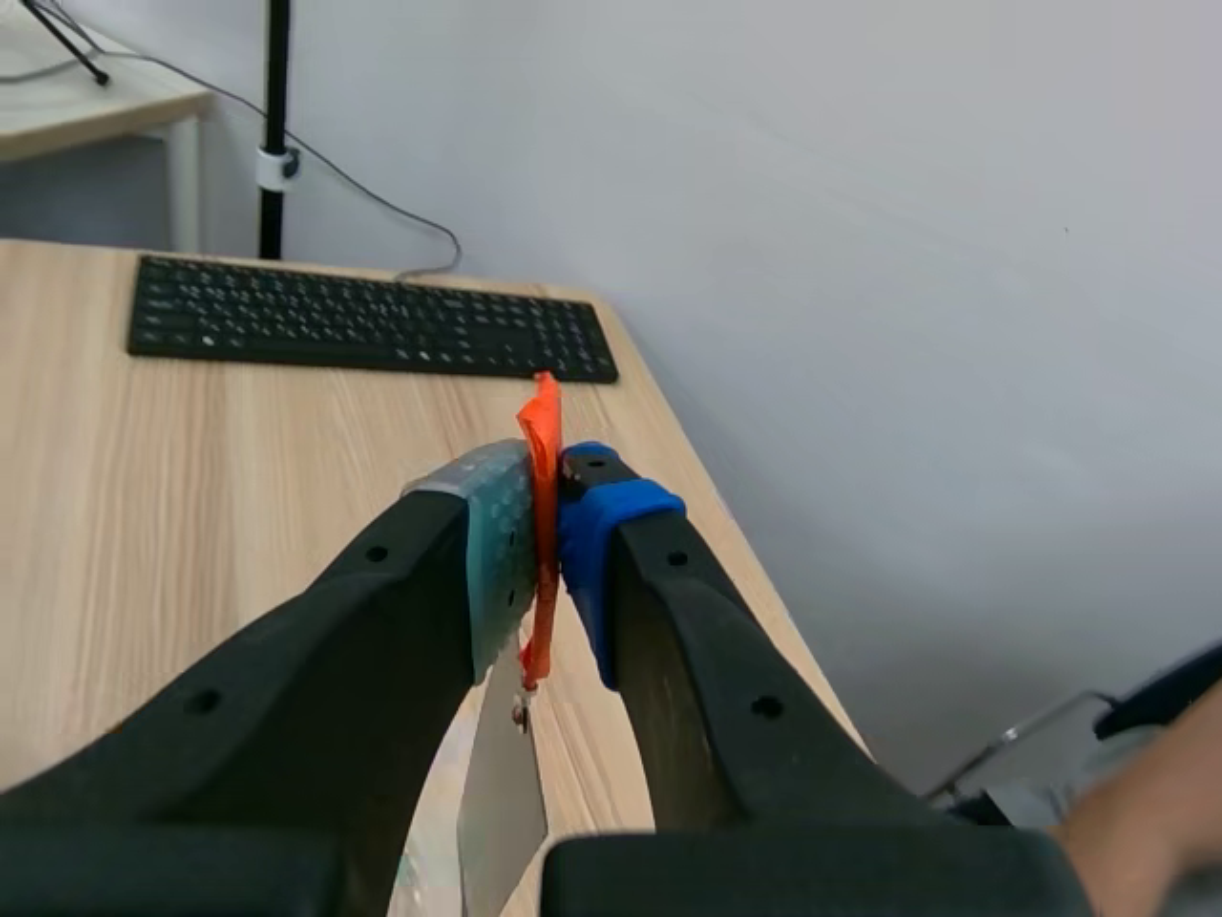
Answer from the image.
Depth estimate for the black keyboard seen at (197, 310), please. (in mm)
592mm.
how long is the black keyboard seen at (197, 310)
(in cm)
40.2cm.
